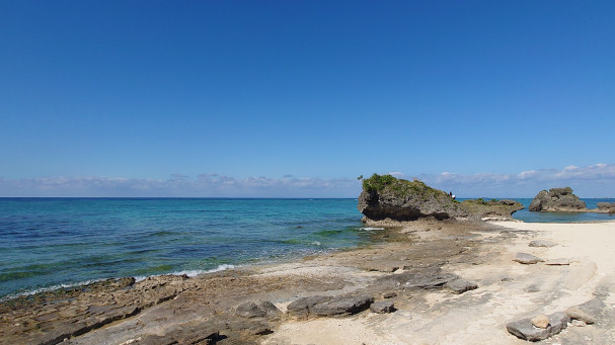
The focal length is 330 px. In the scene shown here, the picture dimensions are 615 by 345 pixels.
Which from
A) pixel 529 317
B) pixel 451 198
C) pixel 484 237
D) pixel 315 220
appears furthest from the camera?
pixel 315 220

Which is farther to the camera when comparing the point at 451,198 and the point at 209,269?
the point at 451,198

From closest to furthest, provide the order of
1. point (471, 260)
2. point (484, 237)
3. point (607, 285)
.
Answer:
point (607, 285)
point (471, 260)
point (484, 237)

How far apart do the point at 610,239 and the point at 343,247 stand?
48.8ft

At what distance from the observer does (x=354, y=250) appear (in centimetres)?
2114

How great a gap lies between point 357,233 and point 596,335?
2553 centimetres

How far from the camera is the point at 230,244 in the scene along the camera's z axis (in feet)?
80.9

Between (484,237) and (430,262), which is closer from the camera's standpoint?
(430,262)

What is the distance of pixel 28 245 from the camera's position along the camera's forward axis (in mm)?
23047

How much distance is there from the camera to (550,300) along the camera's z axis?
856 cm

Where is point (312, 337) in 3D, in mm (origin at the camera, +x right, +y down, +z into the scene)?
(135, 3757, 7645)

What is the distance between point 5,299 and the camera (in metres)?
12.1

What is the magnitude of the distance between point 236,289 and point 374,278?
17.1 feet

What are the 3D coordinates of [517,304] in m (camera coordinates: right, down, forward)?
(5.42, 3.41, 8.53)

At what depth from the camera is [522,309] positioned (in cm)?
811

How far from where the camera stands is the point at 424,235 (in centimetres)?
2803

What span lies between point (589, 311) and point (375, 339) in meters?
4.94

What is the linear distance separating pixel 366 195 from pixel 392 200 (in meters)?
3.02

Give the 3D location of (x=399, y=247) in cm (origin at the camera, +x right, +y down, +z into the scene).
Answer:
(606, 493, 2172)

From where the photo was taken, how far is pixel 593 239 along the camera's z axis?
18404 millimetres

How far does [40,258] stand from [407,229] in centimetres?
2877

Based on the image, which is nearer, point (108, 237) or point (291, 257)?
point (291, 257)

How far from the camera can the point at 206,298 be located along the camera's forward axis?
11.1m
